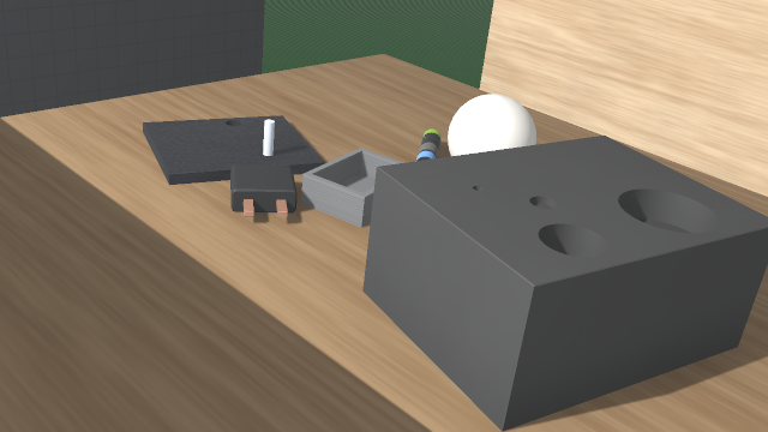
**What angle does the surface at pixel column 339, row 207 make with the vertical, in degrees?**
about 0°

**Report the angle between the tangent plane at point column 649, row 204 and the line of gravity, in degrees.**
about 0°

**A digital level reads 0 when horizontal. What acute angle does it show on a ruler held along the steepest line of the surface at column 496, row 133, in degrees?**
about 64°

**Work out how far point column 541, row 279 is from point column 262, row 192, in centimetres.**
about 25.1 cm

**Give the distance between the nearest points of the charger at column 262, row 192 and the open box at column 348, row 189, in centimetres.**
about 0.5 cm

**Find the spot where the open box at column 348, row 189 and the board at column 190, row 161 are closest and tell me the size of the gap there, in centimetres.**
about 2.1 cm

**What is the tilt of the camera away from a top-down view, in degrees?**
about 64°

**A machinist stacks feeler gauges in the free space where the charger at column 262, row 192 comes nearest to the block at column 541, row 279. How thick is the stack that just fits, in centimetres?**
about 9.0 cm

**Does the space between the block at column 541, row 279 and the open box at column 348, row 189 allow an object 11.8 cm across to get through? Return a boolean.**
false

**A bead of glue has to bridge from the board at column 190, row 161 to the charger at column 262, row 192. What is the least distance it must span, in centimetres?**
about 1.0 cm

